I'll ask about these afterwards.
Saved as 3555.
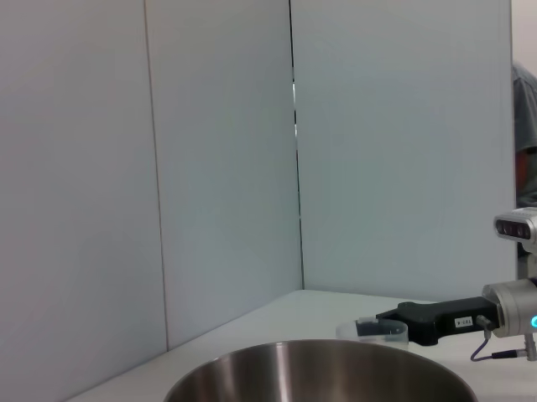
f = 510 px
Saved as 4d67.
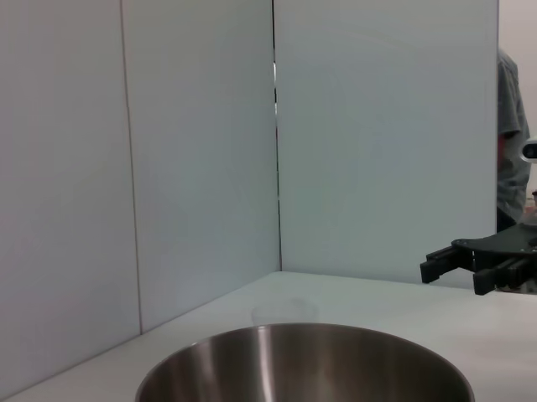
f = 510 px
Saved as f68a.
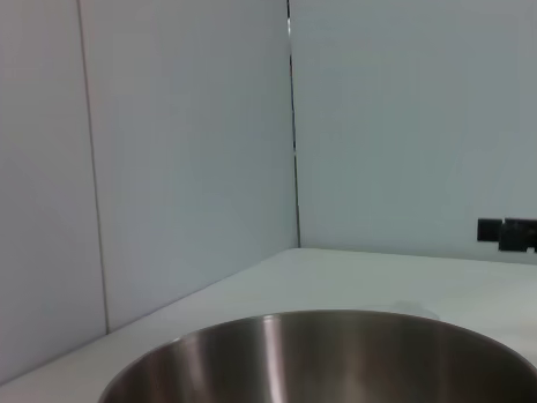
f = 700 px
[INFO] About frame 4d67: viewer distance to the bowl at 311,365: 43.7 cm
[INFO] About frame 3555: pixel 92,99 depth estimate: 62.9 cm
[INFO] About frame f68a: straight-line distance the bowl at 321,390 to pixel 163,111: 42.9 cm
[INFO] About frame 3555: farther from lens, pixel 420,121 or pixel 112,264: pixel 420,121
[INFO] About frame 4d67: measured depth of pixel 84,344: 62.0 cm
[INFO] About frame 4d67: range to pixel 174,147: 76.1 cm
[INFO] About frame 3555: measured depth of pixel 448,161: 90.1 cm
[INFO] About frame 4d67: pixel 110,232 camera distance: 65.5 cm
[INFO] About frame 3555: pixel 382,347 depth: 44.6 cm
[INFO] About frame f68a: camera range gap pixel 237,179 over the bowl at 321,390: 47.1 cm
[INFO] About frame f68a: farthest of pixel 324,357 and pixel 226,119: pixel 226,119
